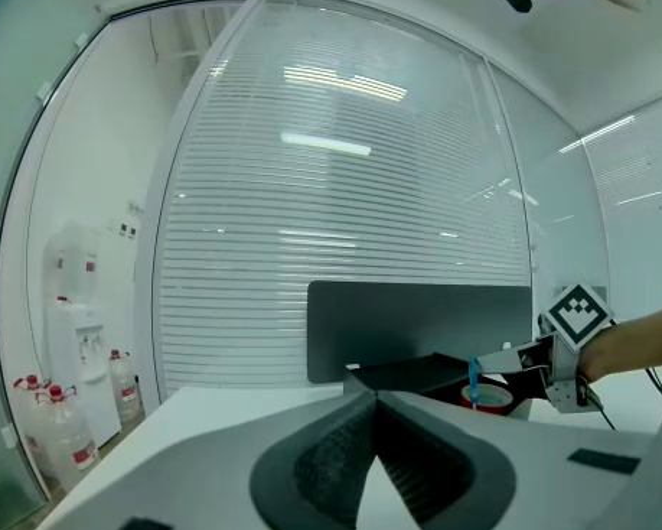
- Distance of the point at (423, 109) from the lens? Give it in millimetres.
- Approximately 666 millimetres
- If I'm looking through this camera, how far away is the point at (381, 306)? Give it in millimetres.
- Approximately 492 millimetres
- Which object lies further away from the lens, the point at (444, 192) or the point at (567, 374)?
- The point at (444, 192)
